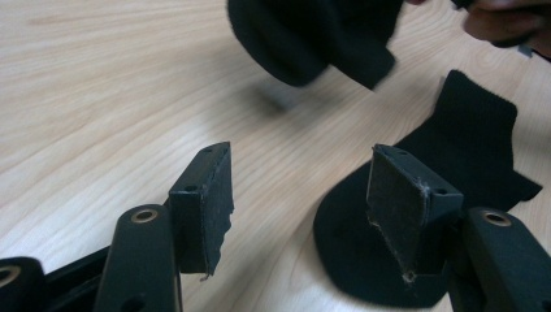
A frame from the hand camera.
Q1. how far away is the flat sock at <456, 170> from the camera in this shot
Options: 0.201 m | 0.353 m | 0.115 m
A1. 0.201 m

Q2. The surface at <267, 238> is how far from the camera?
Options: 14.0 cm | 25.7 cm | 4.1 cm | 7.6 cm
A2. 14.0 cm

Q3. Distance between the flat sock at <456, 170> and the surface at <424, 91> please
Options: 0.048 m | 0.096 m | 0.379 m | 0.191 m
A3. 0.096 m

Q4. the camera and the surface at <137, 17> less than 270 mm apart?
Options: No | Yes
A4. Yes

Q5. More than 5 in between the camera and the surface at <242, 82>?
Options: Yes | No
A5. Yes

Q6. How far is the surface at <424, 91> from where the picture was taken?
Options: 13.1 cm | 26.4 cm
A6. 26.4 cm

